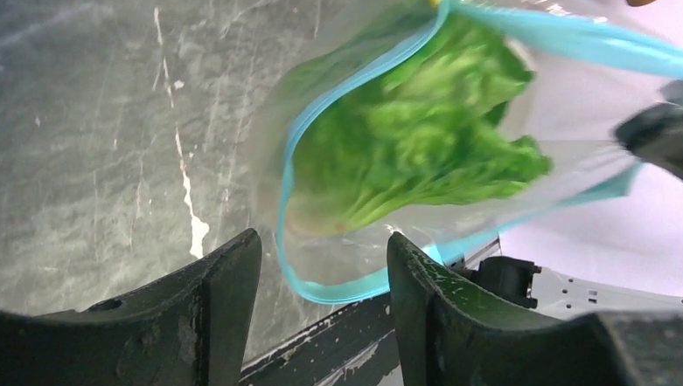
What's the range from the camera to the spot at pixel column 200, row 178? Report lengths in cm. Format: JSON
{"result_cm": 32.5}

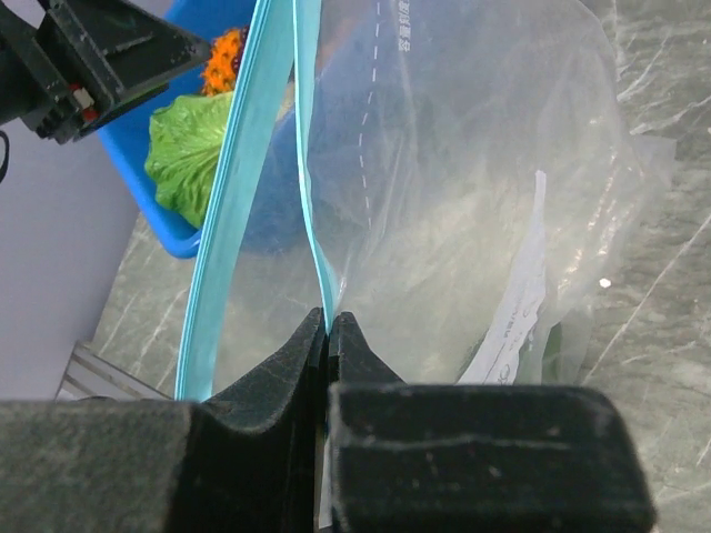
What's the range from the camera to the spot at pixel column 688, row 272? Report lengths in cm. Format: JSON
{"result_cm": 32.7}

